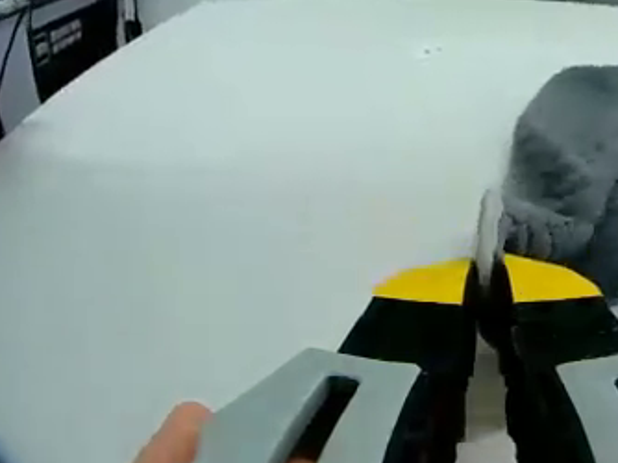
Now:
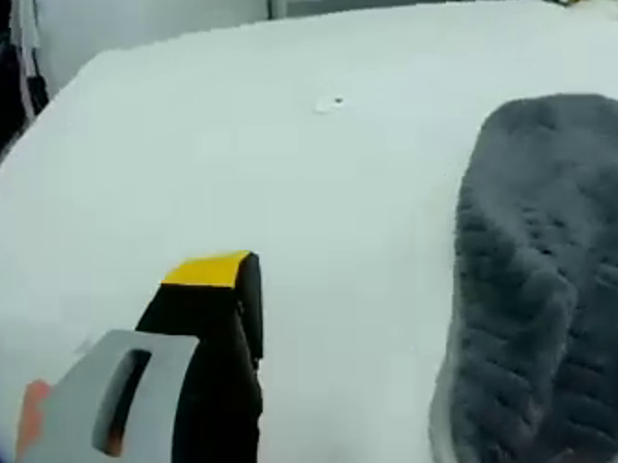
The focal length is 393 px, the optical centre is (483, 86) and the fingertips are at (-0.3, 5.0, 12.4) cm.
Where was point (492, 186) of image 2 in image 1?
[547, 117]
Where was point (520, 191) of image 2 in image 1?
[570, 124]
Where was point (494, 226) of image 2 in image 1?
[545, 140]
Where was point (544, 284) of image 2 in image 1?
[582, 179]
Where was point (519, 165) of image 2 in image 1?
[573, 107]
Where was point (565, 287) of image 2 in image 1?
[598, 187]
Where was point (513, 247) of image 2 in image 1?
[559, 153]
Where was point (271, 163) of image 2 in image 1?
[357, 85]
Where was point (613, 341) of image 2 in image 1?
out of view
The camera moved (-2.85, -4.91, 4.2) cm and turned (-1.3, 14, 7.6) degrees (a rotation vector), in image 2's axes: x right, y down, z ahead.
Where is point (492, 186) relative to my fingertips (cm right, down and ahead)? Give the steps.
Same point in image 1: (547, 117)
Lens distortion: small
With the camera's turn undone = (547, 117) rotated by (1.3, -14, -7.6) degrees = (453, 105)
Parallax in y = 105 - 186 = -81 px
Pixels from centre = 105 - 86 = 19 px
Depth = (focal length * move down - pixels from centre * move ahead) / parallax = (393 * (-4.91) - 19 * 4.2) / (-81) = (-1929.63 - 79.8) / (-81) = -2009.43 / (-81) = 24.8 cm
Right of the camera = (x - centre x) * depth / focal length = (492 - 483) * 24.8 / 393 = 0.6 cm
Down from the camera = (y - centre y) * depth / focal length = (186 - 86) * 24.8 / 393 = 6.3 cm
Offset = (right, down, depth) - fingertips = (0.6, 6.3, 24.8) - (-0.3, 5.0, 12.4) = (0.9, 1.3, 12.4) cm
Would closing now pinch that exact spot? no
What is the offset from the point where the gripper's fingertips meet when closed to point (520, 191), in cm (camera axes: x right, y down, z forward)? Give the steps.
Same point in image 1: (570, 124)
Lens distortion: small
With the camera's turn undone = (570, 124) rotated by (1.3, -14, -7.6) degrees = (476, 109)
Parallax in y = 109 - 191 = -82 px
Pixels from centre = 109 - 86 = 23 px
Depth = (focal length * move down - pixels from centre * move ahead) / parallax = (393 * (-4.91) - 23 * 4.2) / (-82) = (-1929.63 - 96.6) / (-82) = -2026.23 / (-82) = 24.7 cm
Right of the camera ~ 2.4 cm
Down from the camera ~ 6.8 cm
Offset = (right, down, depth) - fingertips = (2.4, 6.8, 24.7) - (-0.3, 5.0, 12.4) = (2.7, 1.8, 12.3) cm
Would closing now pinch that exact spot? no
